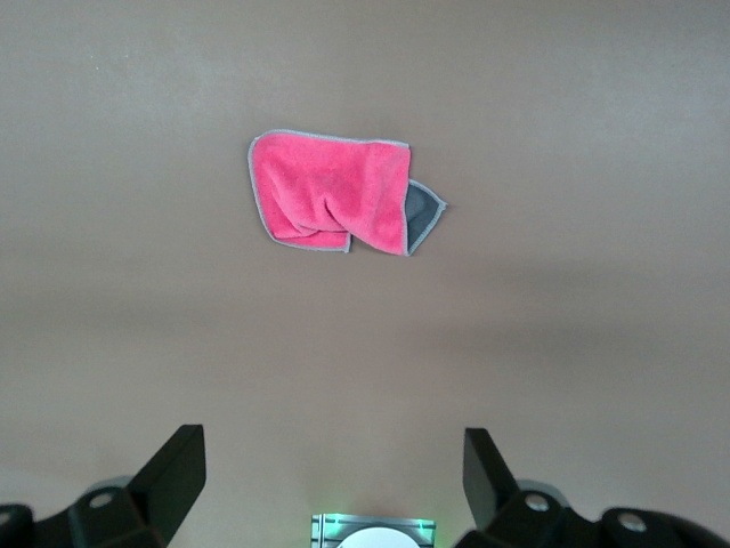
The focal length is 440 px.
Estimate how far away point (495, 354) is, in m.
0.615
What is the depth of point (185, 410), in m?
0.644
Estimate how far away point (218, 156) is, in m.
0.550
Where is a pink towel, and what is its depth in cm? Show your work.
Position in the image: (325, 191)
Endpoints: (253, 185), (445, 204)
Size in pixels = sqrt((445 - 253)**2 + (204 - 185)**2) = 193 px
Actual size ~ 24.2 cm
Distance from the camera = focal length * actual size / size in pixels = 440 * 24.2 / 193 = 55.2 cm
